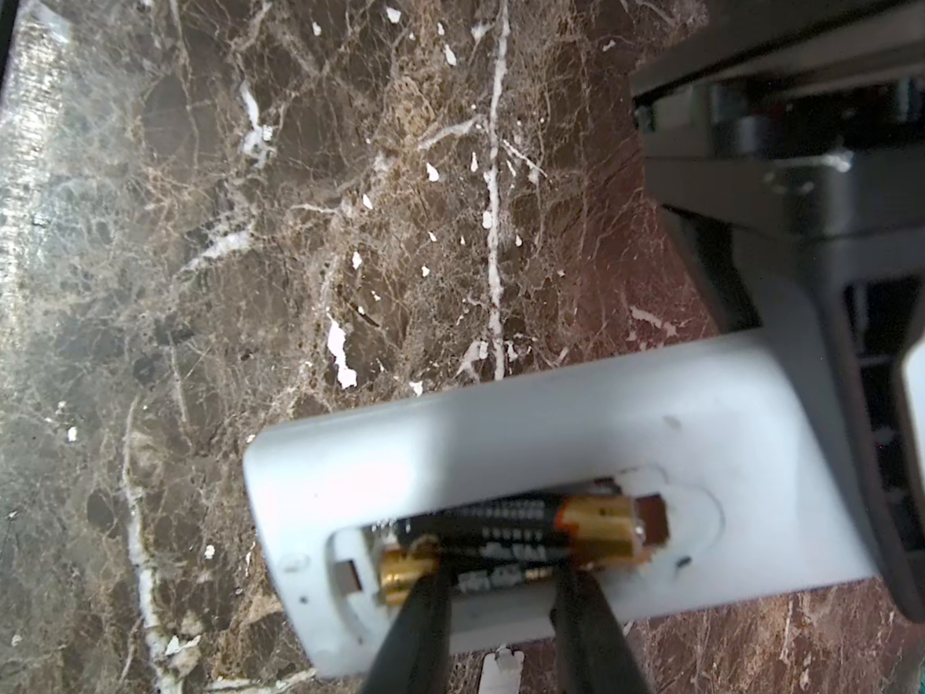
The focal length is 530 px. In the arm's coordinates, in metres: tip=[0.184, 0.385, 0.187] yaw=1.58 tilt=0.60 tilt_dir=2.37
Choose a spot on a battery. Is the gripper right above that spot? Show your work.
Battery: pixel (531, 528)
Spot straight below the gripper: (488, 596)
Error right in the image ≈ 0.004 m
Error up in the image ≈ 0.014 m
Image right, in the arm's axes = (cos(yaw), sin(yaw)) = (cos(1.58), sin(1.58)) = (-0.009, 1.000)
Image up, in the arm's axes = (-sin(yaw), cos(yaw)) = (-1.000, -0.009)
Move = error right * image right + error up * image up = 0.004 * (-0.009, 1.000) + 0.014 * (-1.000, -0.009) = (-0.014, 0.004) m
New position = tip + move = (0.184, 0.385) + (-0.014, 0.004) = (0.170, 0.389) m
Length of the move = sqrt((-0.014)^2 + 0.004^2) = 0.015 m
Lined up (within 0.02 m)? 0.015 < 0.02, so yes
